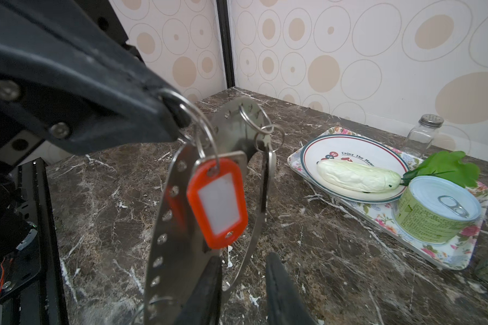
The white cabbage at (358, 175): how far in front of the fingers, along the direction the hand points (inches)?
8.3 inches.
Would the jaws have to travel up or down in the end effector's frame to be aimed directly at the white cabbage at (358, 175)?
Down.
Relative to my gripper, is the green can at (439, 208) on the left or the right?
Right.
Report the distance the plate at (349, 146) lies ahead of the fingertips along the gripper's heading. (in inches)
13.3 inches.
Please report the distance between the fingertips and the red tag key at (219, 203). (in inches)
1.9 inches.
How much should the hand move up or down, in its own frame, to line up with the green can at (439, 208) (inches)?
Down 2.9 inches.
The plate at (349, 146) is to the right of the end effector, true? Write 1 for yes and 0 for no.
1
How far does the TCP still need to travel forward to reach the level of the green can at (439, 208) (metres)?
0.132 metres.
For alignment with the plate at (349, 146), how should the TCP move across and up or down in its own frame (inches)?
Right 9.8 inches and down 3.0 inches.
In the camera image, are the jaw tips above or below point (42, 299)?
Above.
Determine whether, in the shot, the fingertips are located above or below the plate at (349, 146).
Below.
